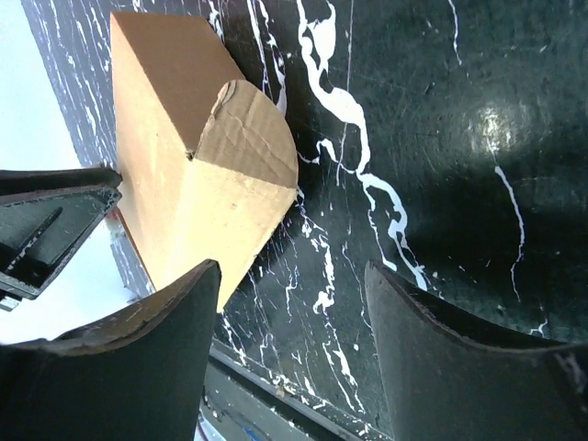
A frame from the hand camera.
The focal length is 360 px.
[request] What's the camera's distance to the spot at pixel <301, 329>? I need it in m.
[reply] about 0.230 m
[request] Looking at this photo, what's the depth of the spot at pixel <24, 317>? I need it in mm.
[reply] about 674 mm
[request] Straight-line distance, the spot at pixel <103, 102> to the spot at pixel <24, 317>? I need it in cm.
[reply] about 49.5 cm
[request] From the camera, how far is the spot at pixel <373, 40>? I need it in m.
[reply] about 0.126 m
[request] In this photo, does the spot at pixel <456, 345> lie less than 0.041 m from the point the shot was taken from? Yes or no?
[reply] no
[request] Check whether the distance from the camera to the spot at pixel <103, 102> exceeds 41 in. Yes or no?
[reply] no
